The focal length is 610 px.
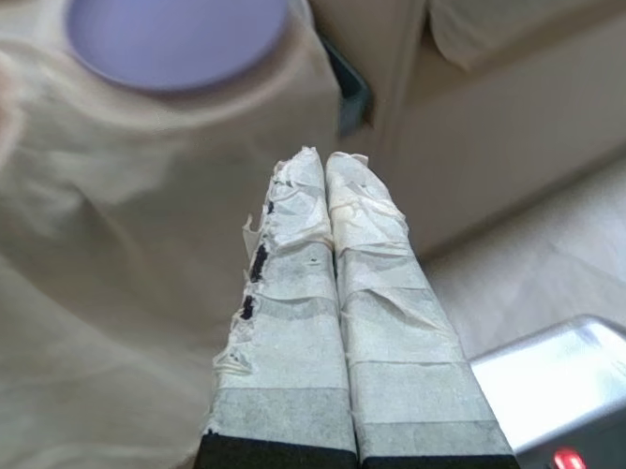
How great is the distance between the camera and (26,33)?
52.0cm

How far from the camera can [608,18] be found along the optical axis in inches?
27.41

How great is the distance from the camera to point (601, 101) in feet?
2.778

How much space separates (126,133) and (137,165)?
1.05 inches

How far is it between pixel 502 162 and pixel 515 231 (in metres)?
0.226

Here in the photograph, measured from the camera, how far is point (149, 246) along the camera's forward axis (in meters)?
0.509

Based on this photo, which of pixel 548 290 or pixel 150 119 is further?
pixel 548 290

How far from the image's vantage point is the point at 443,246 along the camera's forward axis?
3.100 ft

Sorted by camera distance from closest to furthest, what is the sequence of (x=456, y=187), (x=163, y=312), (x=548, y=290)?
(x=163, y=312) < (x=456, y=187) < (x=548, y=290)

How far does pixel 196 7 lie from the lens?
54.7cm

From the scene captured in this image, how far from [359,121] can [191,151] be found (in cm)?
17.3

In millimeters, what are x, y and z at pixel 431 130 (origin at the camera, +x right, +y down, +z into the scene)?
(124, -109, 648)

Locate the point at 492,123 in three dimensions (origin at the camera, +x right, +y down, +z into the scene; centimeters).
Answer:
(20.6, -12.9, 71.4)

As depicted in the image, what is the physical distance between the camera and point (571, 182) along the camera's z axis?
106.3cm

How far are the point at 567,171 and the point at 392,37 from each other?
23.09 inches

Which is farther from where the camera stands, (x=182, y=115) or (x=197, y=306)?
(x=197, y=306)

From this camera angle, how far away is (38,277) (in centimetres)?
46.4

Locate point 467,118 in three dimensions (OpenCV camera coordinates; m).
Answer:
(0.167, -0.127, 0.675)

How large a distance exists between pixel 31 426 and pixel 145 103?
29.3 cm

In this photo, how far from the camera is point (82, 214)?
0.470 m

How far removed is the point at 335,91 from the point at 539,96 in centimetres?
32.8

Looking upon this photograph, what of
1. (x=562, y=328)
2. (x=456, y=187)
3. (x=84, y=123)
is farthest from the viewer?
(x=456, y=187)

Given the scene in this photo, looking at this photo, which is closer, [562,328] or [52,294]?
[52,294]
